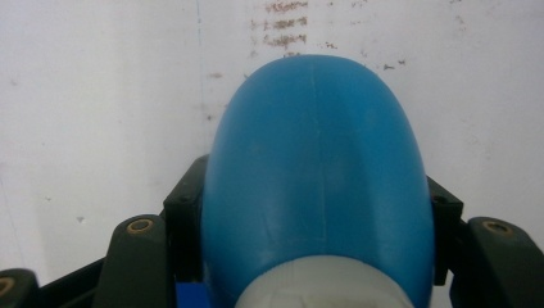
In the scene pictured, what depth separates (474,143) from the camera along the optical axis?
20.8 centimetres

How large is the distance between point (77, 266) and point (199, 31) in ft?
0.769

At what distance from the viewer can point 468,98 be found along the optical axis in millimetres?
201

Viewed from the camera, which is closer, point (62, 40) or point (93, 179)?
point (62, 40)

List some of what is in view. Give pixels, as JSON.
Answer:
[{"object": "bottle", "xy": [317, 186]}]

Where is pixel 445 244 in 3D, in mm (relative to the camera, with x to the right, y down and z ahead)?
(50, 26, 80)

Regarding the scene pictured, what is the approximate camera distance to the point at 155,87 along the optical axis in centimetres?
20.8

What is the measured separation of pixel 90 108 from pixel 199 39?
102mm

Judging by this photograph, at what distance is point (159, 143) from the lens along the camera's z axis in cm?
21.8

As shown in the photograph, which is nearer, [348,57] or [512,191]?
[348,57]

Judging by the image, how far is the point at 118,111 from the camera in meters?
0.213

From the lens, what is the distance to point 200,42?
198mm

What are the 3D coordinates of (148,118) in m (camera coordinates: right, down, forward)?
(-0.095, -0.028, 0.214)

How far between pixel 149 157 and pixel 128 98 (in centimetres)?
4.8

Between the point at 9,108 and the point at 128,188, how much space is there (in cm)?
11.0

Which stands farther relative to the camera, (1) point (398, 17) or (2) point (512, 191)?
(2) point (512, 191)

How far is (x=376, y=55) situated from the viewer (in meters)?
0.196

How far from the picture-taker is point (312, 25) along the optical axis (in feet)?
0.632
